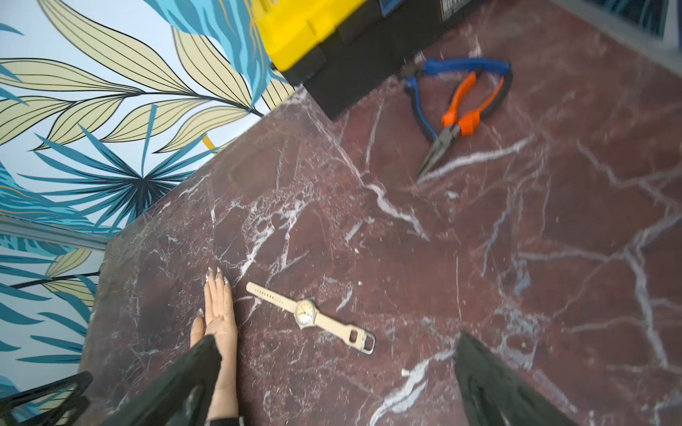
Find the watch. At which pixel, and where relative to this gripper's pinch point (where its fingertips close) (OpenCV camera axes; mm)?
[305, 313], offset (-41, 82, 234)

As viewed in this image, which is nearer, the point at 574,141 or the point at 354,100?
the point at 574,141

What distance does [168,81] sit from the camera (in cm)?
47.8

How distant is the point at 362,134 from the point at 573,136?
0.836ft

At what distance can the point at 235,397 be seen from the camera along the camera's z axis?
12.66 inches

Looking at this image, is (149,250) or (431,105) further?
(149,250)

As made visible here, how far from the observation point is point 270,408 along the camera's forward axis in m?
0.313

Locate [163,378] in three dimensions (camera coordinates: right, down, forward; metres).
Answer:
(-0.051, 0.046, 0.070)

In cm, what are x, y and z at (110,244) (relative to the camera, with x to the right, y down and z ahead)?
(-67.1, 9.9, 71.2)

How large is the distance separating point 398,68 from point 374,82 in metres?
0.043

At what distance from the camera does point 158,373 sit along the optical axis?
1.417ft

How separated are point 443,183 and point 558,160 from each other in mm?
114

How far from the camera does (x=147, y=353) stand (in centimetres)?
46.6

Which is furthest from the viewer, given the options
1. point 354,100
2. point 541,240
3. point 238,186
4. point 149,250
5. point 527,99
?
point 149,250

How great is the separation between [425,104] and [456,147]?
0.280ft

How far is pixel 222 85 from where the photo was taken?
0.509m

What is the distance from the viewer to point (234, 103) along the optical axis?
0.544 m

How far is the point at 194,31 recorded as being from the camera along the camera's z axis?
0.428 m
